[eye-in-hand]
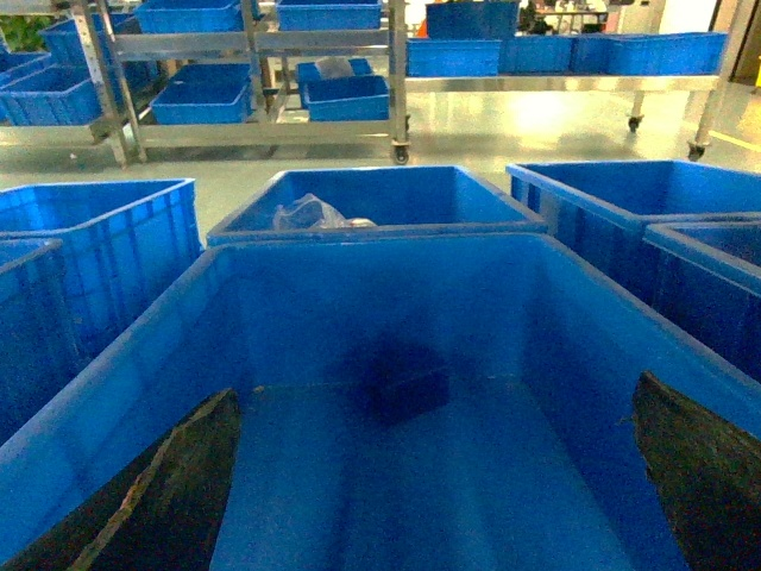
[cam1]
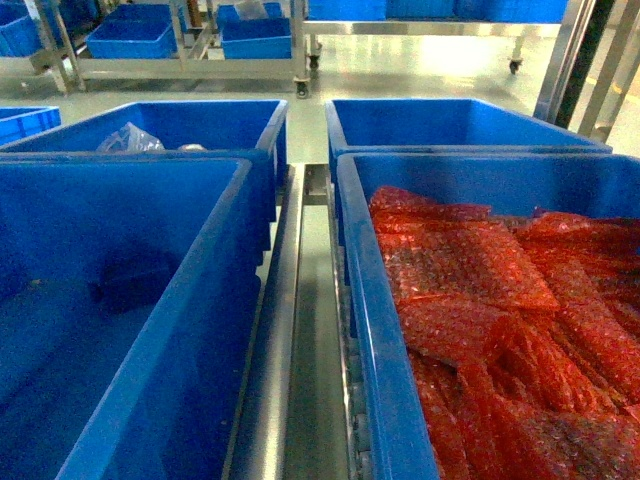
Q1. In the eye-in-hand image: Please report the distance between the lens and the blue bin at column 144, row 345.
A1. 0.283m

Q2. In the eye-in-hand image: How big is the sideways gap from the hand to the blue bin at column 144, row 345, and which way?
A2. 0.153m to the left

